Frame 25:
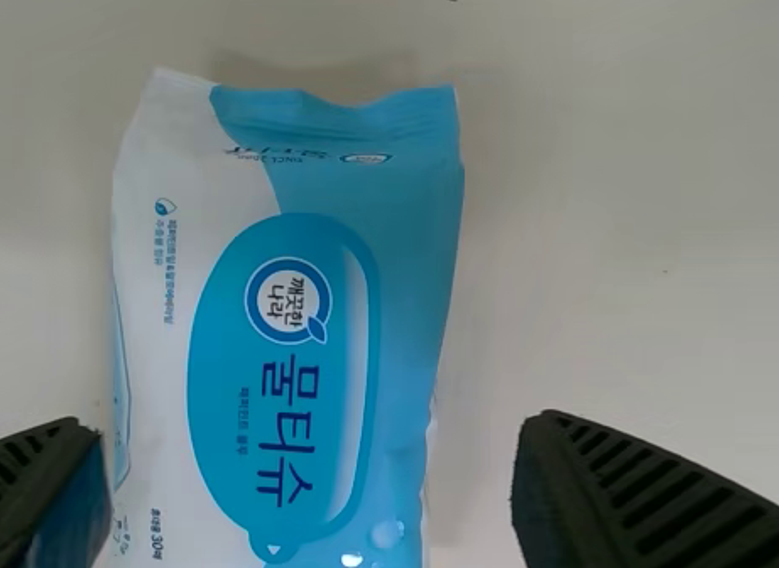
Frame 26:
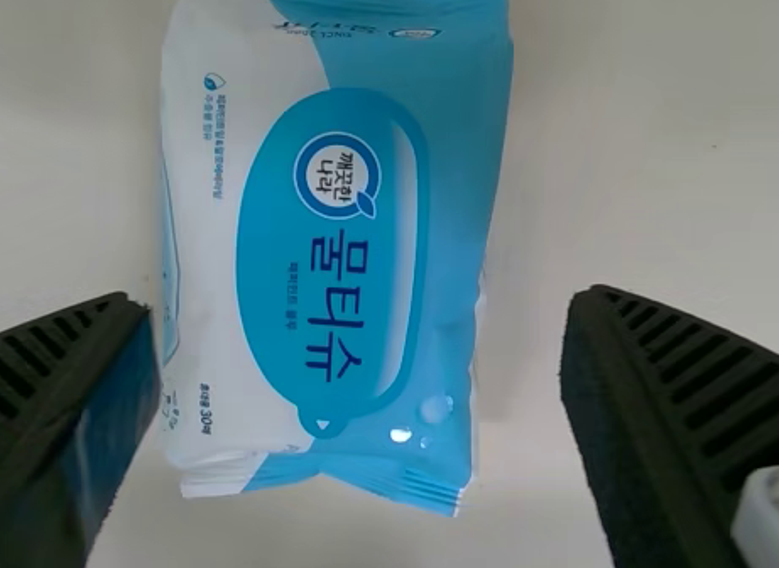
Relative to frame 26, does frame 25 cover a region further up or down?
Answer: Up.
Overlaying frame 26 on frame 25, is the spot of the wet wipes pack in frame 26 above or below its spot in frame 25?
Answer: Above.
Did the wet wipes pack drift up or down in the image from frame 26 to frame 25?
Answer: Down.
